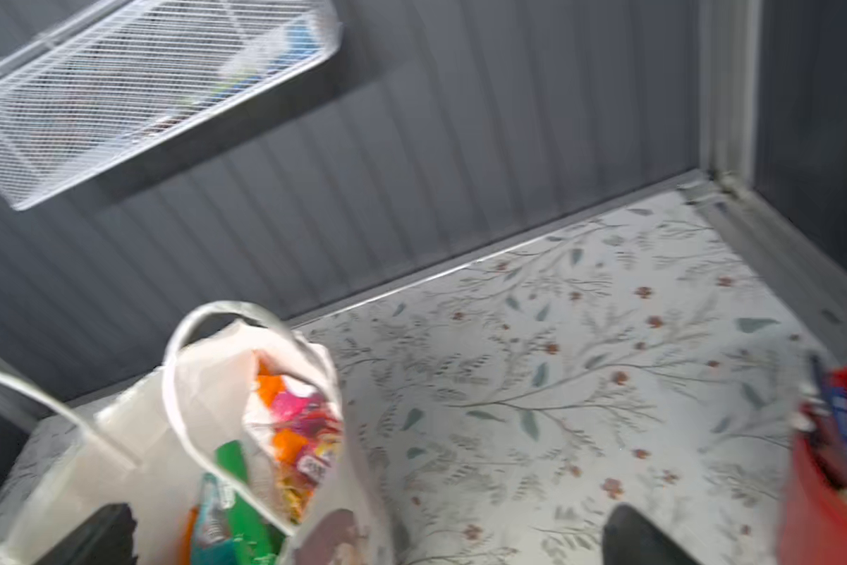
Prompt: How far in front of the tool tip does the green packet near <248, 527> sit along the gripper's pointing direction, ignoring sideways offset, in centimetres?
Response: 15.0 centimetres

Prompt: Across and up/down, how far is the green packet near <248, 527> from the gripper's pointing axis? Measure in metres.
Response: 0.078 metres left, 0.210 metres down

